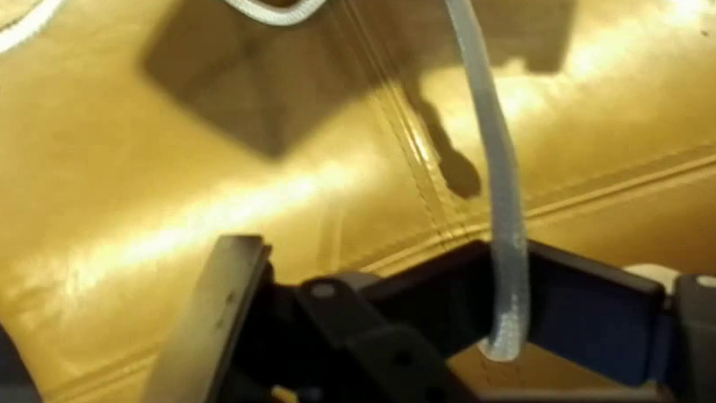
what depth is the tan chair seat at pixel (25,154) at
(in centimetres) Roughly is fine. about 27 centimetres
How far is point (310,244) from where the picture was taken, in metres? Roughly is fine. about 0.30 metres
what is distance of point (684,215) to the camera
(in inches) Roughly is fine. about 10 inches
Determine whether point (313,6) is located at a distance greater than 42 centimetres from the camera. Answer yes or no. no
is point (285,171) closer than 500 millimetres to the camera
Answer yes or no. yes
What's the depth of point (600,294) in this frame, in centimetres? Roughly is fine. about 13 centimetres
